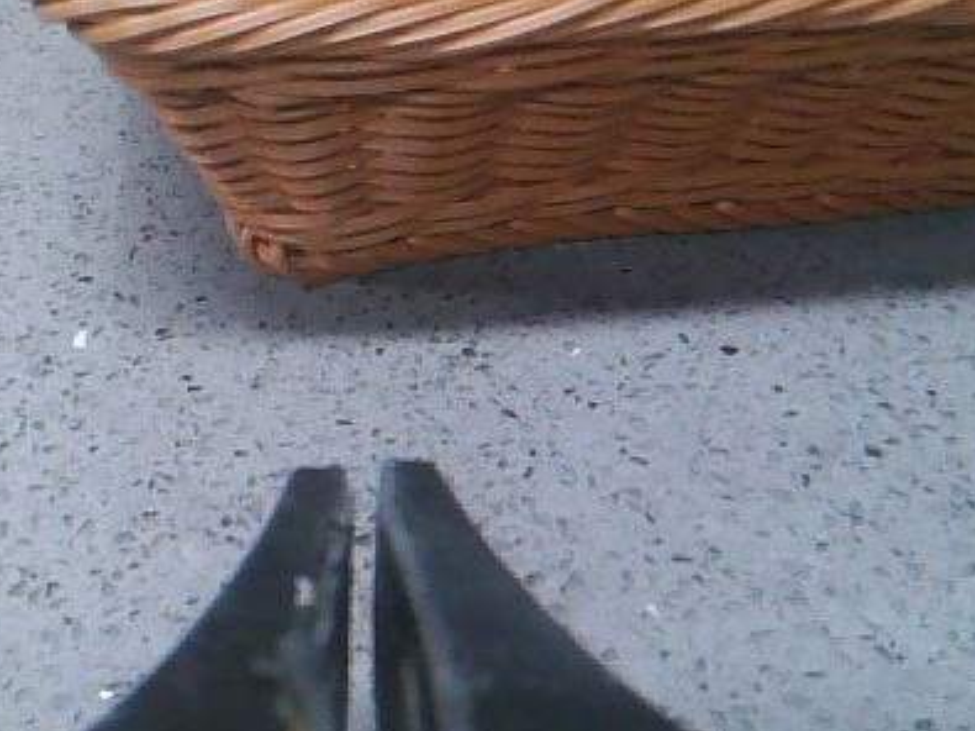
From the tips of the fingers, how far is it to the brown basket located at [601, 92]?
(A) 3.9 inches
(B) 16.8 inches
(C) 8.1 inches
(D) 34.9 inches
(A)
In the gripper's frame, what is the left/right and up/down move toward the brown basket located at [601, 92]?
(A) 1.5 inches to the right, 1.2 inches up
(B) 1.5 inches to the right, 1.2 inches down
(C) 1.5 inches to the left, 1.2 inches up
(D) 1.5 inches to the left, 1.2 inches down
(A)
